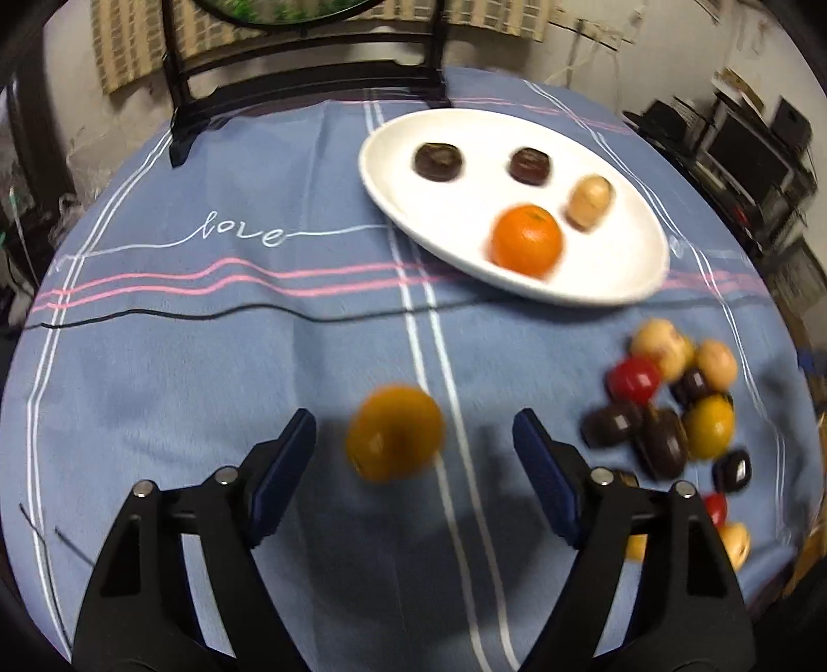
In the real world, how wide is the blurred yellow-orange fruit seen at (396, 433)? About 4.0 cm.
how far away is the tan fruit seen at (590, 200) from the camera in this shot Close to 19.6 cm.
Looking at this photo, what's the depth of the white oval plate? 19.5 cm, roughly.
Checking: how far is the blurred yellow-orange fruit seen at (396, 433) from my camera right now? 11.5 cm.
